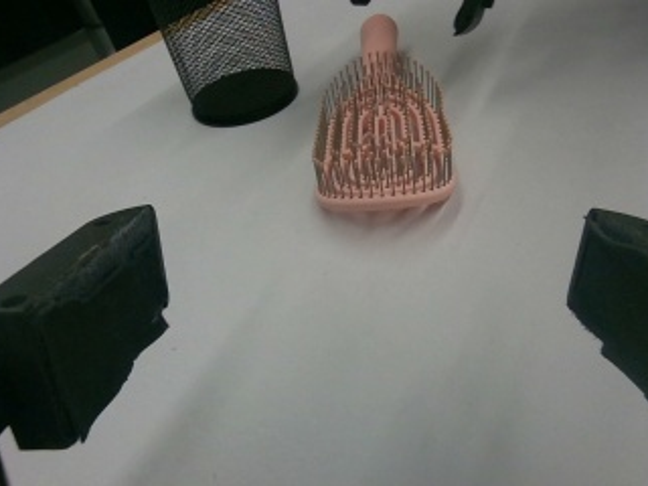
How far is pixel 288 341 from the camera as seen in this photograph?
6.95 inches

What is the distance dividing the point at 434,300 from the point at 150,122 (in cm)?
27.0

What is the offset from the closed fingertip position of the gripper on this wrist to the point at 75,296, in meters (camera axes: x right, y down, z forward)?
(-0.047, 0.013, -0.039)

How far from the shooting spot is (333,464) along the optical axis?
139 millimetres

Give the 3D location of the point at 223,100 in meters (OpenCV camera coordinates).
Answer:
(-0.068, -0.098, 0.303)

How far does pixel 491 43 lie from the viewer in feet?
1.135

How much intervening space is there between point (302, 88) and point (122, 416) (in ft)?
0.860

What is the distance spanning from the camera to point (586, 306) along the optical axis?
85 mm

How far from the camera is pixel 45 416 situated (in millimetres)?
66

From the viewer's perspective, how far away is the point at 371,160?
0.704ft

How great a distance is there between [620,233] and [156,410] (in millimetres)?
158

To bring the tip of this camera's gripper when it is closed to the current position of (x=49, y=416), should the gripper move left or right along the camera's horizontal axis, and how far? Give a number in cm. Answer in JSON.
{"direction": "left", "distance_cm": 4.9}

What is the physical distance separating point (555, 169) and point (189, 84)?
0.238 meters

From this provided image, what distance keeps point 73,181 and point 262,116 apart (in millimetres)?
134

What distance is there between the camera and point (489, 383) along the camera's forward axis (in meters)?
0.149

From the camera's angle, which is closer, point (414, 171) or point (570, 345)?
point (570, 345)

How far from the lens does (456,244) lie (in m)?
0.198

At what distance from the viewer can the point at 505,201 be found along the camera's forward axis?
213mm

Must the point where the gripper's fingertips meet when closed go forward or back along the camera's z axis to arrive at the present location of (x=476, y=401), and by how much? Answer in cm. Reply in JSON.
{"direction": "forward", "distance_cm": 3.7}

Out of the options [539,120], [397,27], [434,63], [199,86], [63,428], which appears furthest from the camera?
[397,27]

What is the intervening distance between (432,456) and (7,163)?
1.184 feet

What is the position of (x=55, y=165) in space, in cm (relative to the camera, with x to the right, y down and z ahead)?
(-19.2, -5.6, 32.1)

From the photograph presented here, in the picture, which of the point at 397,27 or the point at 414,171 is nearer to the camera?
the point at 414,171

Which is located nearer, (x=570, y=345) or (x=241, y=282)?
(x=570, y=345)

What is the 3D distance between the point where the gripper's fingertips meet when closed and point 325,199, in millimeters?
112

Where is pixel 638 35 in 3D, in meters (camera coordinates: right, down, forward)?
(0.233, -0.154, 0.315)

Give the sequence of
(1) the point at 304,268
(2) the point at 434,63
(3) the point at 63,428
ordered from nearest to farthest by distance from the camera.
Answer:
(3) the point at 63,428, (1) the point at 304,268, (2) the point at 434,63
